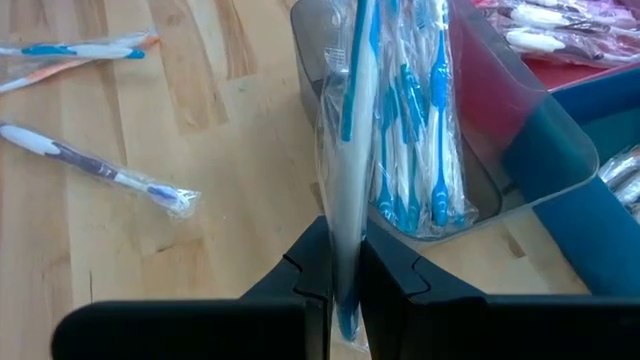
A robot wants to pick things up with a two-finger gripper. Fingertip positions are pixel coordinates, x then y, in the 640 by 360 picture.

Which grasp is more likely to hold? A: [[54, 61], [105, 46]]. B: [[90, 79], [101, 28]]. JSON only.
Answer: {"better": "B", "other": "too_narrow"}

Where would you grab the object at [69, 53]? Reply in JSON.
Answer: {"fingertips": [[85, 72], [91, 35]]}

